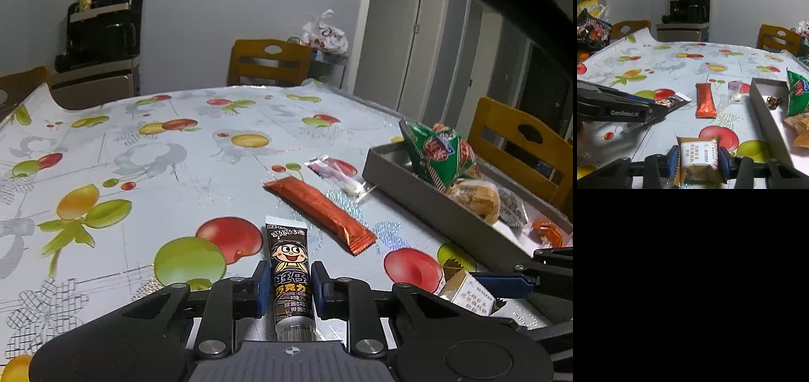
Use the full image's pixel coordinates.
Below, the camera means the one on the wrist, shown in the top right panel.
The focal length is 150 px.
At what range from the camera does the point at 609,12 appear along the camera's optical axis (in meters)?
0.769

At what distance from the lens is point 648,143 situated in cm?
19.6

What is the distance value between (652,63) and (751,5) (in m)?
1.280

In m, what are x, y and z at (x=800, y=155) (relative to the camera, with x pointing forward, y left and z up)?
(0.162, -0.151, -0.081)

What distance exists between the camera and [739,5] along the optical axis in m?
1.269

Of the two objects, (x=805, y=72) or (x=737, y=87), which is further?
(x=805, y=72)

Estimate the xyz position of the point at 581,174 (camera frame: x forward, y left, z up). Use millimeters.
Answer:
(138, 148, -97)

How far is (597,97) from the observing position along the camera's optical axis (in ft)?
0.382

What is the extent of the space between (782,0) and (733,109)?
4.909 feet

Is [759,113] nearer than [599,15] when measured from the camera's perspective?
Yes

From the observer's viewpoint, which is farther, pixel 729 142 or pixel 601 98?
pixel 729 142

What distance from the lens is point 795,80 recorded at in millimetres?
249

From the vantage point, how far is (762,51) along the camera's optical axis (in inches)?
27.18

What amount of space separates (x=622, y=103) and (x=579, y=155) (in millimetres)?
133

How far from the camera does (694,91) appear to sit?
32.3 centimetres

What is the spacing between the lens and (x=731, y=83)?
35.4 centimetres

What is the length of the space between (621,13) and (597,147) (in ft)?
4.776
